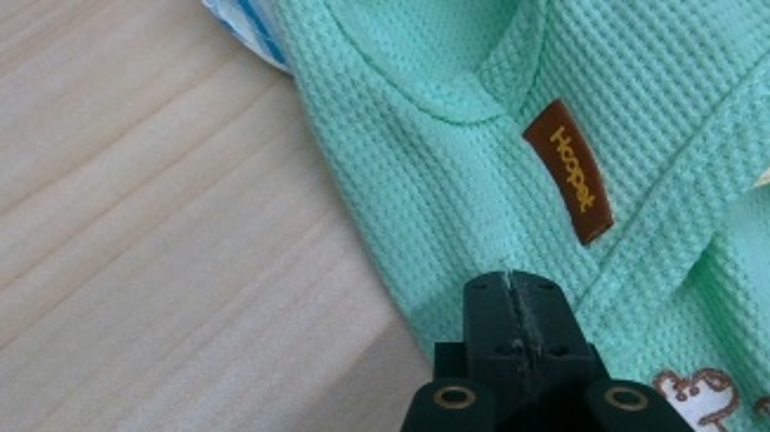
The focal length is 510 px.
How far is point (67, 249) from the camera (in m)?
0.113
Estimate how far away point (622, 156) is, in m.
0.113
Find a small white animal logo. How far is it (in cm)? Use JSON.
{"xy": [705, 397], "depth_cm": 11.6}
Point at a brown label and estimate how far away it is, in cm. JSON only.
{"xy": [556, 135], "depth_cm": 11.1}
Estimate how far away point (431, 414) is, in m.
0.066
